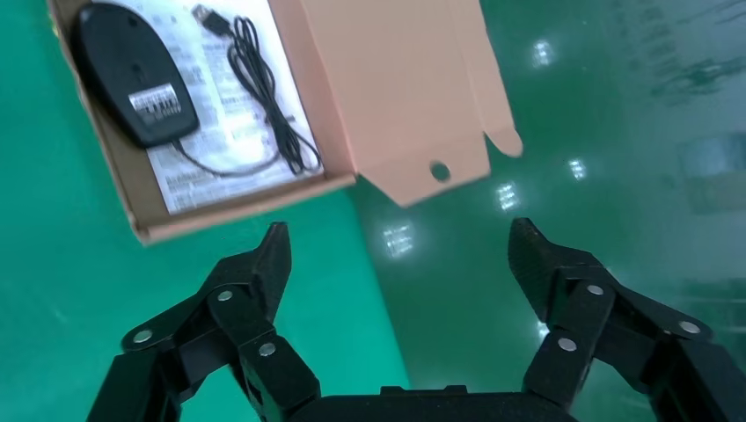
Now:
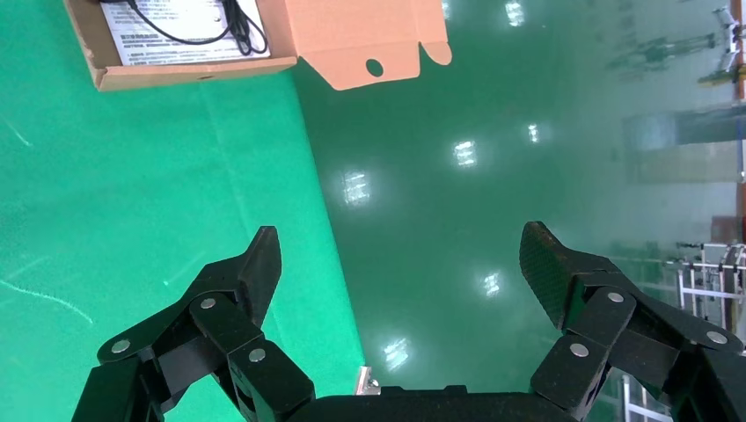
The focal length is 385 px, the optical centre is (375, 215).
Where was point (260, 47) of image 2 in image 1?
[313, 164]
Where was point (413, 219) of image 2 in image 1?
[491, 323]
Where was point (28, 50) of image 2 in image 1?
[72, 216]
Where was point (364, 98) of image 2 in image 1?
hidden
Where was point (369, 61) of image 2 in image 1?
[433, 165]
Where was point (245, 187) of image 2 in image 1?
[305, 324]
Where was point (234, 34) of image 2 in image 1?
[285, 156]
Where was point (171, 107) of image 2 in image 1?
[220, 248]
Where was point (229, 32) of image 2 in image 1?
[279, 154]
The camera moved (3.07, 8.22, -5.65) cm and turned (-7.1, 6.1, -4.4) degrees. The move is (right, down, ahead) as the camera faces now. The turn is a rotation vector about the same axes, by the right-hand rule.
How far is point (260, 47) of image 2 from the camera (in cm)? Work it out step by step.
Same point in image 1: (313, 164)
Lens distortion: small
Without the rotation = (313, 164) rotated by (7.1, -6.1, 4.4) degrees = (274, 106)
Shift in y = 106 - 47 = 59 px
Pixels from centre = 106 - 215 = -109 px
Depth = (focal length * move down - pixels from centre * move ahead) / shift = (385 * 8.22 - (-109) * (-5.65)) / 59 = (3164.7 - 615.85) / 59 = 2548.85 / 59 = 43.2 cm
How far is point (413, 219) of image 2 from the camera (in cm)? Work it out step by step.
Same point in image 1: (491, 323)
Lens distortion: small
Without the rotation = (491, 323) rotated by (7.1, -6.1, 4.4) degrees = (439, 278)
Shift in y = 278 - 219 = 59 px
Pixels from centre = 278 - 215 = 63 px
Depth = (focal length * move down - pixels from centre * move ahead) / shift = (385 * 8.22 - 63 * (-5.65)) / 59 = (3164.7 - (-355.95)) / 59 = 3520.65 / 59 = 59.7 cm
